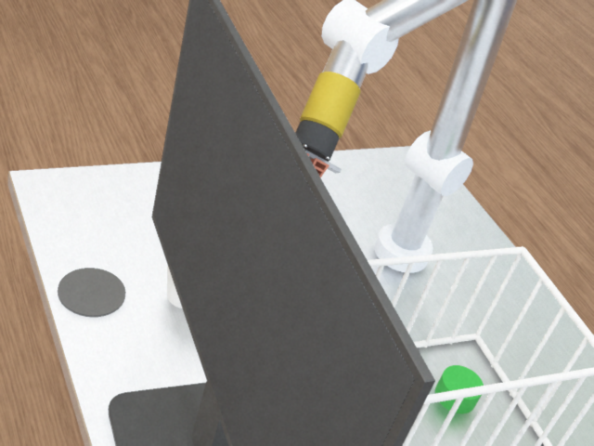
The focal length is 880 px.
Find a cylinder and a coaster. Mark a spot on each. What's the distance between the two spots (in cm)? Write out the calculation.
Cylinder: at (457, 382), depth ~ 122.1 cm
Coaster: at (91, 292), depth ~ 122.5 cm
Difference across the image ~ 52.6 cm
Depth difference = 122.5 - 122.1 = 0.4 cm
Straight-line distance = sqrt(difference across the image**2 + depth difference**2) = sqrt(52.6**2 + 0.4**2) = 52.6 cm
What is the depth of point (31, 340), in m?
2.203
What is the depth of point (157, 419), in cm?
108.1
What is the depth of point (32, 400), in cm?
206.7
